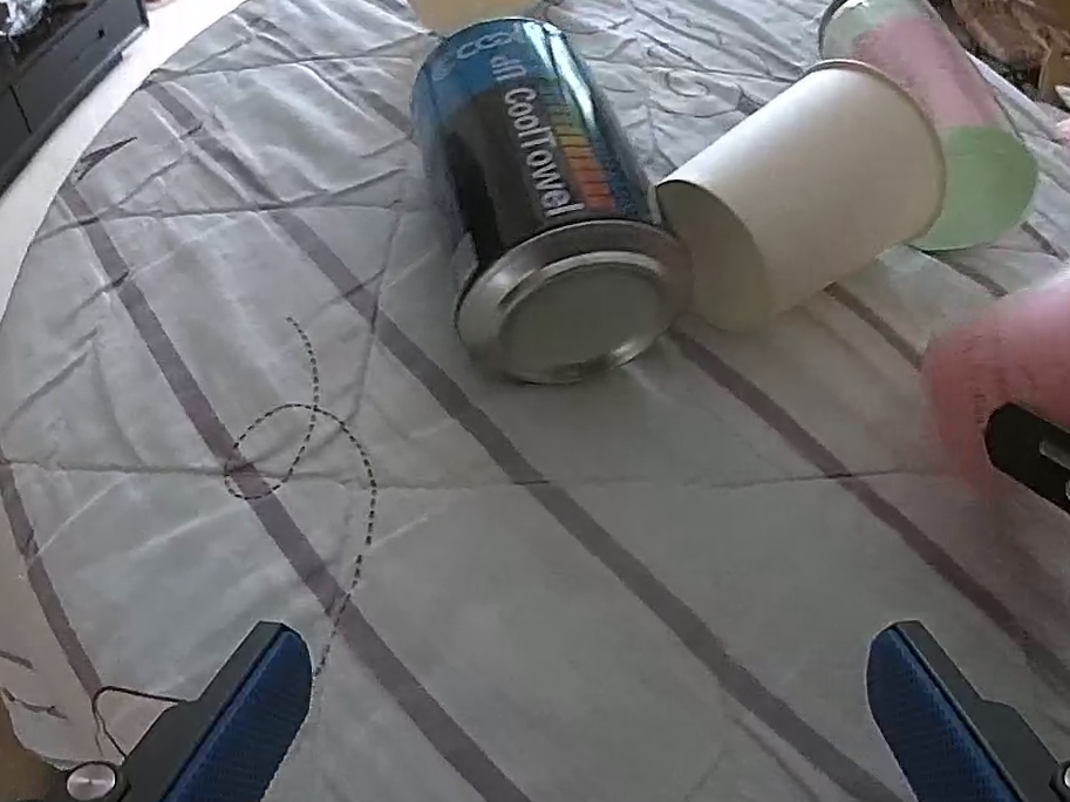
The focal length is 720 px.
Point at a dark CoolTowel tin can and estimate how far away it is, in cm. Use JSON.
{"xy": [564, 259], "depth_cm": 16.6}
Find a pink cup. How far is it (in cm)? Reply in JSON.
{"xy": [1065, 349], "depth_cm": 15.0}
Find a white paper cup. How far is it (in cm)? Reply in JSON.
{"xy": [831, 175], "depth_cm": 20.0}
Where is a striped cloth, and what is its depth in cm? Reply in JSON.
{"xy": [590, 779], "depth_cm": 15.3}
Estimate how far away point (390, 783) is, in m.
0.147
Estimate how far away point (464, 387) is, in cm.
20.5
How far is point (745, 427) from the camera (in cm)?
20.9
